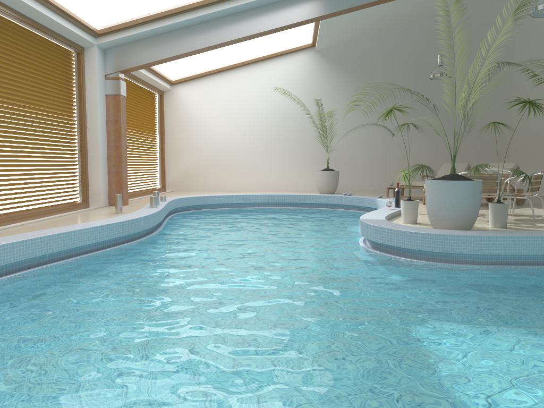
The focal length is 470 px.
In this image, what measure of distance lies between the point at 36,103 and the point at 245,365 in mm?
6692

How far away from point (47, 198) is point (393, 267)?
19.5 feet

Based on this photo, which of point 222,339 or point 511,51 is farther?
point 511,51

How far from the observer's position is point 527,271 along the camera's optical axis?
4809mm

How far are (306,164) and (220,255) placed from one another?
8.76m

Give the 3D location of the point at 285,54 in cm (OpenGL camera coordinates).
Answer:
(40, 439, -1384)

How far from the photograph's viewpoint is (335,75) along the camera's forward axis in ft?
45.4

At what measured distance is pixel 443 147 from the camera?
13.9 m

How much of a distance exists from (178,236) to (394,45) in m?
9.64

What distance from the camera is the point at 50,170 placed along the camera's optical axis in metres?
8.14

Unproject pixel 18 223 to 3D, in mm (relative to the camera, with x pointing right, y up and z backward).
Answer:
(-3596, -275, -6692)

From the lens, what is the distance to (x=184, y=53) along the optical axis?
9.10m

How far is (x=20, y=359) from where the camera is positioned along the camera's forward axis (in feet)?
8.72

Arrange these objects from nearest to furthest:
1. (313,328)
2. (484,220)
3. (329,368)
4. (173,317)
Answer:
(329,368), (313,328), (173,317), (484,220)

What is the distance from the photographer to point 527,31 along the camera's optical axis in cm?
1279

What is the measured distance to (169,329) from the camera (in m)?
3.14

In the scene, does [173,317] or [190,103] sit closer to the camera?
[173,317]

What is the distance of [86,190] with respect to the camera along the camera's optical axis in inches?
352

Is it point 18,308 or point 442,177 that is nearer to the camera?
point 18,308

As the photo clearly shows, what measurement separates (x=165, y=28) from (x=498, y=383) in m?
8.37

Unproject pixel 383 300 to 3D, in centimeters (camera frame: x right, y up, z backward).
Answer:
(90, -78, -380)

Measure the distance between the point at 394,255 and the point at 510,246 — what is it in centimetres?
126

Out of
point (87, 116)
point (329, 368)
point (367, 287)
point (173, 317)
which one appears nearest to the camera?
point (329, 368)
